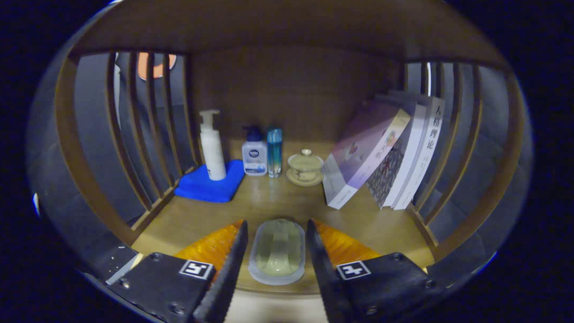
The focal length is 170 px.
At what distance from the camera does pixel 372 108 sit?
0.290 meters

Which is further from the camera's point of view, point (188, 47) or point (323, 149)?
point (323, 149)

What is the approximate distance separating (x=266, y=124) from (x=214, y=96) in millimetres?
150

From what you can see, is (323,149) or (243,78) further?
(323,149)

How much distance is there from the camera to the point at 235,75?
323 mm

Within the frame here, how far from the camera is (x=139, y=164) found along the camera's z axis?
0.732m

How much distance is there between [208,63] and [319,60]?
0.255 m

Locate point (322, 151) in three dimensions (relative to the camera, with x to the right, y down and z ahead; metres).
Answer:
(0.086, -0.026, 0.415)

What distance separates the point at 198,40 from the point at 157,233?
0.411 meters

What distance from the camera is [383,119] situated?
0.240m

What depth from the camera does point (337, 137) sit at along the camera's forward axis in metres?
0.391

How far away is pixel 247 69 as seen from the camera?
31.6 centimetres

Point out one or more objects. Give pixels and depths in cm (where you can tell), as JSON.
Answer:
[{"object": "folded blue cloth", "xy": [210, 184], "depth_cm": 34.3}, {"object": "clear oval case", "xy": [277, 252]}, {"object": "lidded ceramic cup", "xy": [305, 167], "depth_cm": 35.0}, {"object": "slim blue bottle", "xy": [274, 151], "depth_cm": 38.0}, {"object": "wooden countertop", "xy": [189, 221], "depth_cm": 25.6}, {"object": "white pump bottle", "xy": [212, 147], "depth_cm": 34.0}]

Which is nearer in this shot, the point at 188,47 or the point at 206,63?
the point at 188,47

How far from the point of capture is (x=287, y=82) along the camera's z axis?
330 millimetres

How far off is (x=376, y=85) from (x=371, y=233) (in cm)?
35.2

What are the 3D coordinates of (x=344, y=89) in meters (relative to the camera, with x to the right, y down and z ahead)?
(0.129, -0.180, 0.329)

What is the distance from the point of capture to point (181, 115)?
355mm
